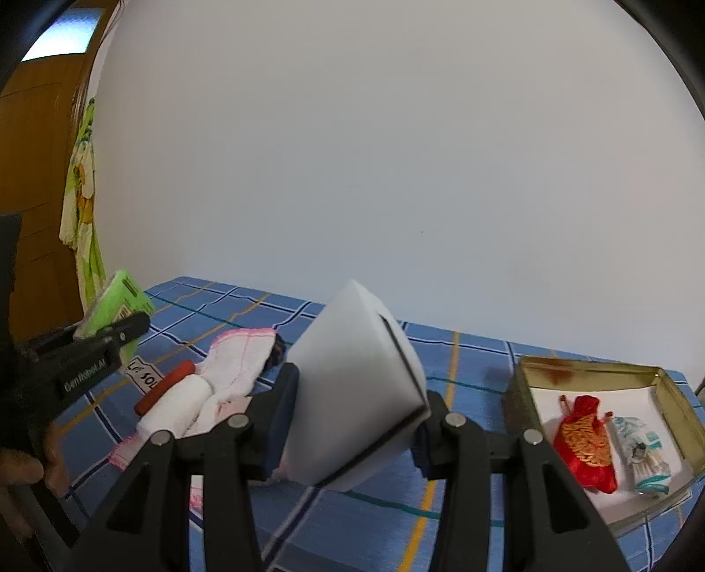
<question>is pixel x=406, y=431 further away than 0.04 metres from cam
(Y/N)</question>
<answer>Y</answer>
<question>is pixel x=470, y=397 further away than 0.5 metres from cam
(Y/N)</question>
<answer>N</answer>
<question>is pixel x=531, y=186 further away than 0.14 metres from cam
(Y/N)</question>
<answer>Y</answer>
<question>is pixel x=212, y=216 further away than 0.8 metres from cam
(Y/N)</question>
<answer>N</answer>
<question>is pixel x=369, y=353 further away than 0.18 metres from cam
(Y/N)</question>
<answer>N</answer>
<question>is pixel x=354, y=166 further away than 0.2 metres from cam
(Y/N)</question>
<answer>Y</answer>
